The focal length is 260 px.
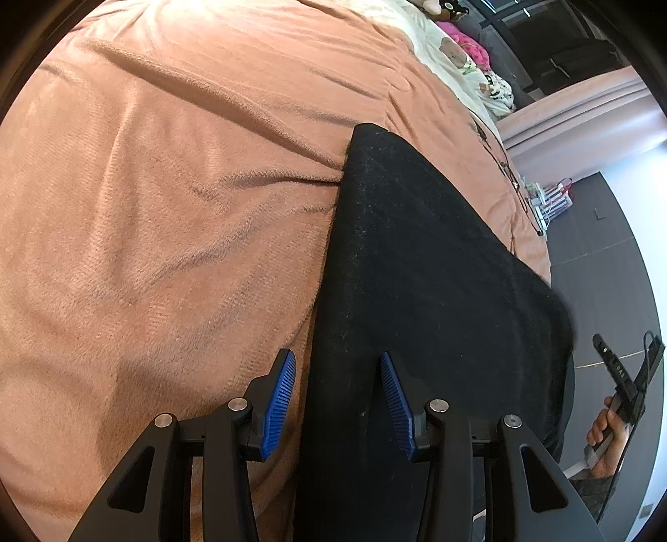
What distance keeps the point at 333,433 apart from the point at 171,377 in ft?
0.24

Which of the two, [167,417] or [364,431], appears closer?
[167,417]

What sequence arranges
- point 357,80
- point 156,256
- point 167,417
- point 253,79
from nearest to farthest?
1. point 167,417
2. point 156,256
3. point 253,79
4. point 357,80

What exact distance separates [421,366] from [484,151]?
556 mm

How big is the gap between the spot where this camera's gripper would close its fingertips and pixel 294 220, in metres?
0.08

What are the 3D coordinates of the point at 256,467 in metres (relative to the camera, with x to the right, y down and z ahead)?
(-0.037, 0.082, 0.093)

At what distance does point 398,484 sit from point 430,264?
147mm

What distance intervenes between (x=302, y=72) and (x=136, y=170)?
194 millimetres

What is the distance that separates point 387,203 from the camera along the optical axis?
0.17 meters

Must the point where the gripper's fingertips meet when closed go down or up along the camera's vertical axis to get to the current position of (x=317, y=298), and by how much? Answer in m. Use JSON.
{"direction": "up", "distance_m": 0.029}

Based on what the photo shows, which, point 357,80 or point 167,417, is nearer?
point 167,417

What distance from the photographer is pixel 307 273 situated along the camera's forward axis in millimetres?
143

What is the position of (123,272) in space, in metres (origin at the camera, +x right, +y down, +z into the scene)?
(-0.092, -0.007, 0.082)

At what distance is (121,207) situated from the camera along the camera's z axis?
0.281 feet

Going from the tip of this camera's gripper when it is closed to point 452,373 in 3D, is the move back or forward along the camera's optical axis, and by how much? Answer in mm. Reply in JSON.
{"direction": "forward", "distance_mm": 29}

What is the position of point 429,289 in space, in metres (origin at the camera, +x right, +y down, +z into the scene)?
(0.064, 0.000, 0.168)

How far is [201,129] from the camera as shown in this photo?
12.0cm

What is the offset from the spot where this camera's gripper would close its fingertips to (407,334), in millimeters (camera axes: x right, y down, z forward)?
(41, -8, 13)

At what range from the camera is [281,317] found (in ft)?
0.41

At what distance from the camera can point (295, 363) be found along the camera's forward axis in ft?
0.40

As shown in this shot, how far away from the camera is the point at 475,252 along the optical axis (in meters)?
0.22

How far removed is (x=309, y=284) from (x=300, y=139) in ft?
0.34

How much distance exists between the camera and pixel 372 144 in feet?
0.60

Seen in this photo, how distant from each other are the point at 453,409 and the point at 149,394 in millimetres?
116

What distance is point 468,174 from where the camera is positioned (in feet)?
1.19

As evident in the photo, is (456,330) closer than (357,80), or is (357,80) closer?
(456,330)

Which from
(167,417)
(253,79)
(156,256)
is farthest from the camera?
(253,79)
